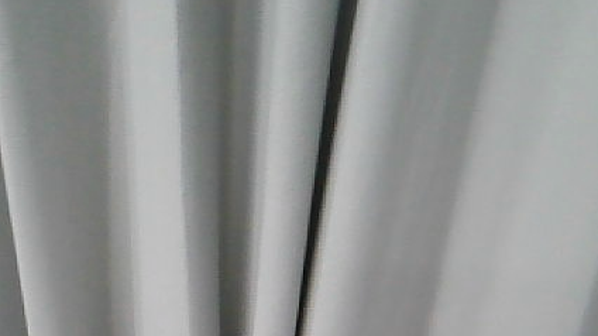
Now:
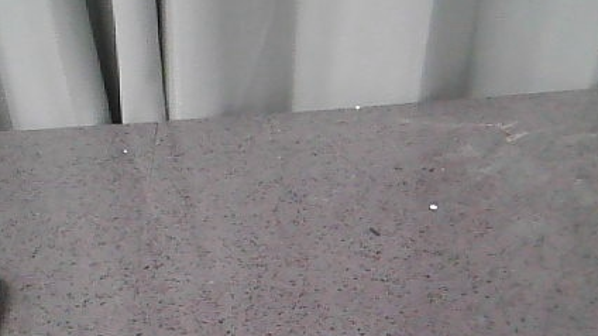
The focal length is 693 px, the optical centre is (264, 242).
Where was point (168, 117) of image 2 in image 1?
out of view
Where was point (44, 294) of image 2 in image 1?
out of view
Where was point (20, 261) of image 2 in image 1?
out of view
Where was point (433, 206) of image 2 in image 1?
out of view
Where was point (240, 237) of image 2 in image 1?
out of view
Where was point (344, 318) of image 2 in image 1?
out of view
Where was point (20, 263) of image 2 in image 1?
out of view
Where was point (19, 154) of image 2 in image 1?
out of view
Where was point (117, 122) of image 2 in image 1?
out of view
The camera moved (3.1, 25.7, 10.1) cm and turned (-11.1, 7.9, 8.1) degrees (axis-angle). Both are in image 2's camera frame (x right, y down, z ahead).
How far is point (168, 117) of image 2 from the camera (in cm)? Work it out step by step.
Match in image 1: out of view, so can't triangulate
Depth by eye ≈ 65.0 cm
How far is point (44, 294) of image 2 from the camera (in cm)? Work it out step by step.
Match in image 1: out of view, so can't triangulate
Depth by eye ≈ 45.9 cm
